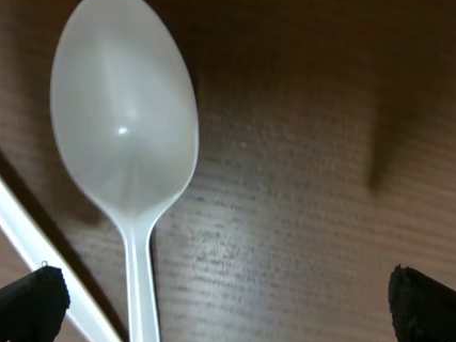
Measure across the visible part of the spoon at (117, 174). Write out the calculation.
True size ≈ 3.8 cm
Edge pixels: (73, 181), (196, 162)
Size in the image = √((196 - 73)² + (181 - 162)²) = 124 px
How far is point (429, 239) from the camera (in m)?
0.124
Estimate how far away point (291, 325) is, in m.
0.137
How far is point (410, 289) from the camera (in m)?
0.084
